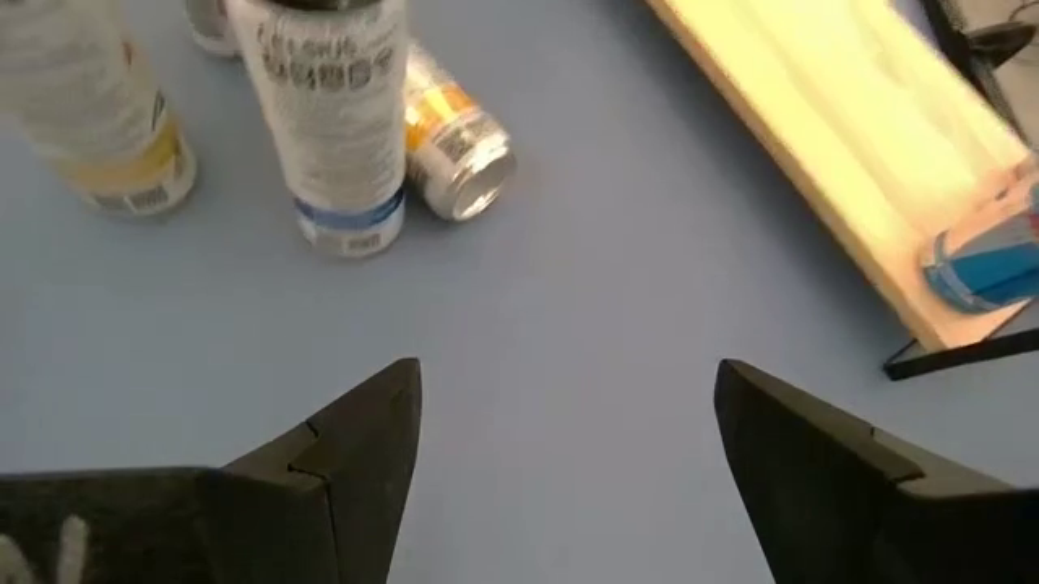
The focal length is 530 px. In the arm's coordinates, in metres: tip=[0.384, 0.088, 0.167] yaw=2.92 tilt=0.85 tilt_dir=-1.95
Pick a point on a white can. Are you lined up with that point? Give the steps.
White can: pixel (327, 55)
Going straight down, the gripper lands at: (489, 485)
Offset right in the picture ~ -0.071 m
Offset up in the picture ~ 0.105 m
Picture right, in the arm's axes = (cos(yaw), sin(yaw)) = (cos(2.92), sin(2.92)) = (-0.976, 0.220)
Picture up, in the arm's axes = (-sin(yaw), cos(yaw)) = (-0.220, -0.976)
Move = offset right * picture right + offset up * picture up = -0.071 * (-0.976, 0.220) + 0.105 * (-0.220, -0.976) = (0.046, -0.118) m
Goal = tip + move = (0.384, 0.088) + (0.046, -0.118) = (0.430, -0.030) m
Distance to move = sqrt(0.046**2 + (-0.118)**2) = 0.127 m
Lined up (within 0.02 m)? 0.127 >= 0.02, so no
